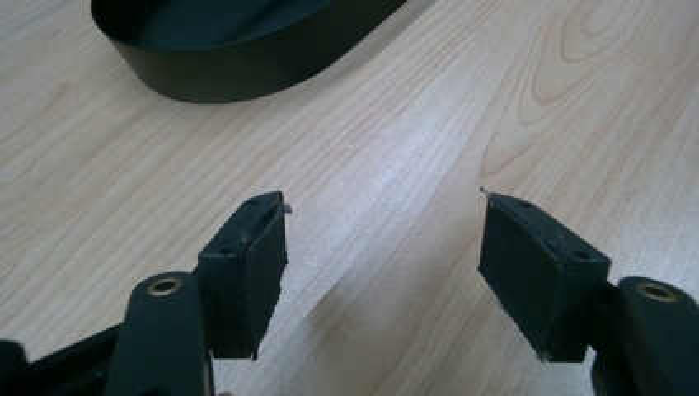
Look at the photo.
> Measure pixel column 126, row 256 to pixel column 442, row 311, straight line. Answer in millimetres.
~119 millimetres
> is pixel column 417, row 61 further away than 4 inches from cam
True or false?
true
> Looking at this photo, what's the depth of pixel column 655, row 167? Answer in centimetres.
The camera is 12.6 centimetres from pixel column 655, row 167.
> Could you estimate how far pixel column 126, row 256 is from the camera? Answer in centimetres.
It's about 13.8 centimetres away.
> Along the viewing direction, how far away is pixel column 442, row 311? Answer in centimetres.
11.1 centimetres, roughly.
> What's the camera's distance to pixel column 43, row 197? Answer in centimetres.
It's roughly 16.0 centimetres from the lens.
